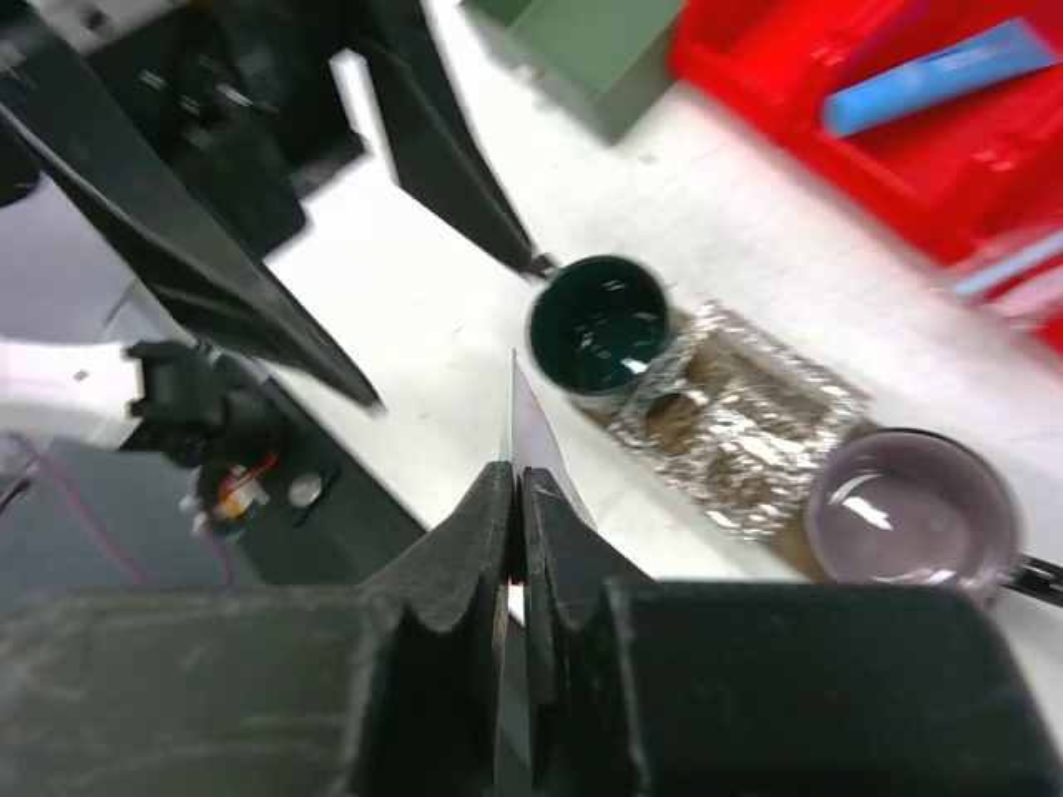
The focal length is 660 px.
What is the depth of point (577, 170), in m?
0.549
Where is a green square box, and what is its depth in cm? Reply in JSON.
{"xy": [595, 53], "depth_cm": 56.6}
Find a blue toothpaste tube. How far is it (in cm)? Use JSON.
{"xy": [1005, 50], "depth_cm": 40.7}
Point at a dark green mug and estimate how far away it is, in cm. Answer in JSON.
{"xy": [600, 322], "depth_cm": 46.4}
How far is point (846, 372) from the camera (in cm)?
42.8
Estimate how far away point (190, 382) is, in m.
0.500
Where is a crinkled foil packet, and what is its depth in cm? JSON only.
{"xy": [733, 415], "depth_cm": 34.7}
